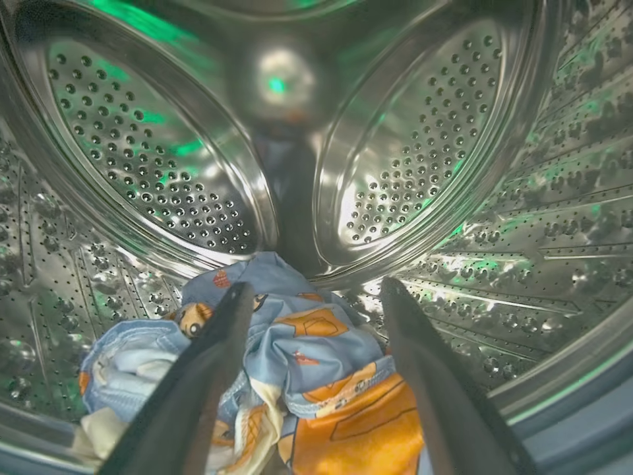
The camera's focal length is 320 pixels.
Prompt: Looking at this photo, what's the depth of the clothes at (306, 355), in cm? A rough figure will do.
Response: ~20 centimeters

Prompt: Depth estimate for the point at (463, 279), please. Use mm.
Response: ~325 millimeters

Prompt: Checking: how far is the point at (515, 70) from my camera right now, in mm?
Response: ~291 millimeters

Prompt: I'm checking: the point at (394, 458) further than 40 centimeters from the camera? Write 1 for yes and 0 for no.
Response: 0

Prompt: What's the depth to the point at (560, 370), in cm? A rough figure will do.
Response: ~14 centimeters

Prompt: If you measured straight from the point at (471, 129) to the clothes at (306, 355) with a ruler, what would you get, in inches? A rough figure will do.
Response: ~11 inches

